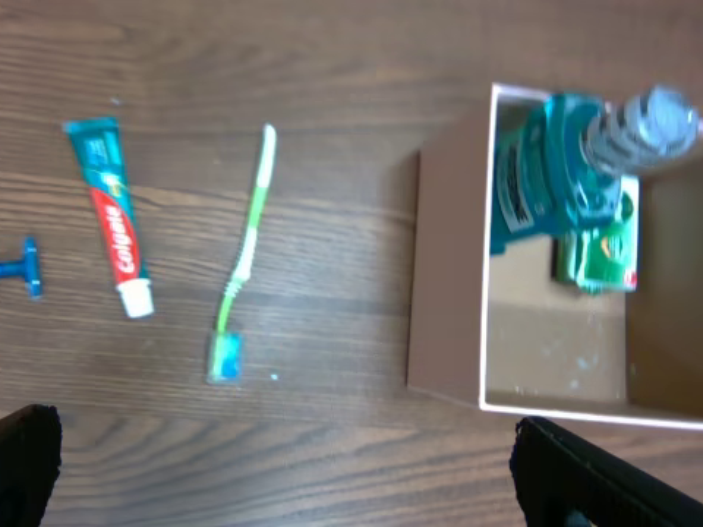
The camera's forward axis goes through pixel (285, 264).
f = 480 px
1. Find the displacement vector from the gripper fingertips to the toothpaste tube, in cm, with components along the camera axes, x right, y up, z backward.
(-13.1, 12.5, -23.6)
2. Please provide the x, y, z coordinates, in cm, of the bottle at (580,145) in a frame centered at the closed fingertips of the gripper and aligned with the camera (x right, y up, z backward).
(14.9, 9.3, -14.1)
